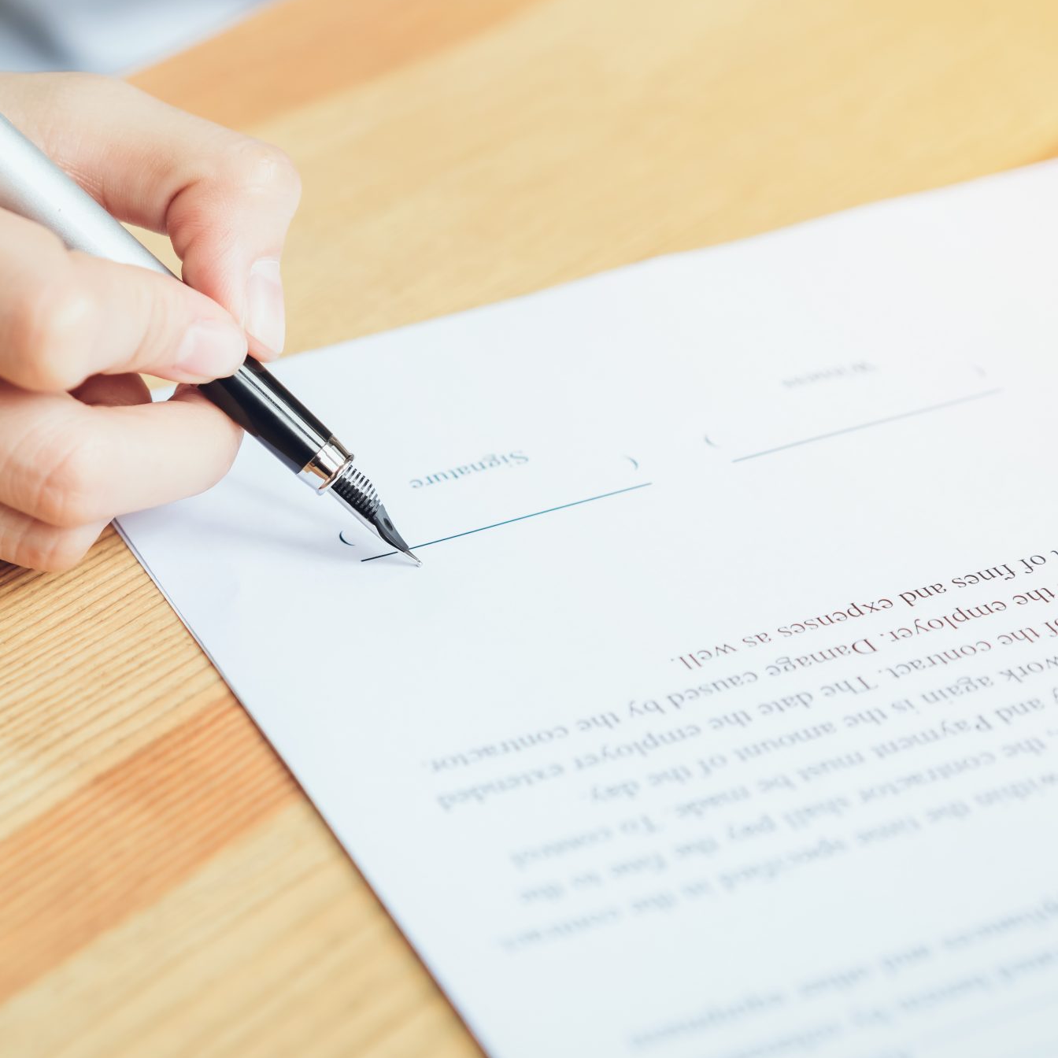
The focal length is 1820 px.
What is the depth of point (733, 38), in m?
0.324
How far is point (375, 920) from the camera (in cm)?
19.0
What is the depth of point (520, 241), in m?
0.281
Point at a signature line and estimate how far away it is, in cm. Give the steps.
Location: (511, 521)
Edges: (358, 563), (650, 482)
Apparent size = √((650 - 358)² + (563 - 482)²) = 303 px
True size ≈ 3.8 cm
Depth = focal length · true size / apparent size = 1820 · 3.8 / 303 = 22.8 cm
